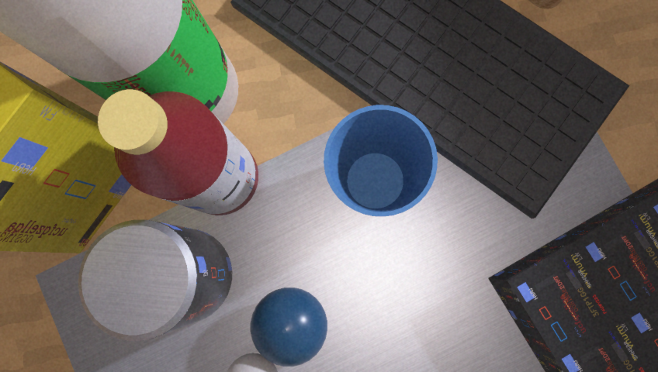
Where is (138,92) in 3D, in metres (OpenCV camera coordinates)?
(-0.093, -0.046, 0.276)

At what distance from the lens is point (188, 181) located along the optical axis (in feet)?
1.054

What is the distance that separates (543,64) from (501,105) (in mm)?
48

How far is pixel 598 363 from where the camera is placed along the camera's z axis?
378 mm

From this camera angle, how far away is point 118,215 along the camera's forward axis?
46.3cm

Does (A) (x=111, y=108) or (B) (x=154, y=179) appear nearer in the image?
(A) (x=111, y=108)

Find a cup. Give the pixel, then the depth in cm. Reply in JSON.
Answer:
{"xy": [380, 160], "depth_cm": 45.3}

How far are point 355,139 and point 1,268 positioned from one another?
309mm

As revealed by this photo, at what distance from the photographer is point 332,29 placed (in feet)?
1.508

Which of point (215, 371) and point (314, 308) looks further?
point (215, 371)

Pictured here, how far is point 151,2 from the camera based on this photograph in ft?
0.916

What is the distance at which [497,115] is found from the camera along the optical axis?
0.441 m

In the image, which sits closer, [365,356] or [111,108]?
[111,108]

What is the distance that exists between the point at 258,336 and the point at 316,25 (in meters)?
0.246

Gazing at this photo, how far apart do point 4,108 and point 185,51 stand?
10.3 centimetres

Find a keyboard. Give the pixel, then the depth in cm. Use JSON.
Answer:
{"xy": [460, 80], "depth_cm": 44.6}

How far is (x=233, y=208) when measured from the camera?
44.2 centimetres

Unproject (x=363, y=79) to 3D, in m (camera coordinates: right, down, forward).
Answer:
(0.027, -0.085, 0.450)

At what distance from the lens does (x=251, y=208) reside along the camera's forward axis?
1.500ft

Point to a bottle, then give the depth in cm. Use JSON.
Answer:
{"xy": [178, 151], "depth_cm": 30.3}

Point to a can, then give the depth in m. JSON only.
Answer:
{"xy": [152, 278], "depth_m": 0.343}
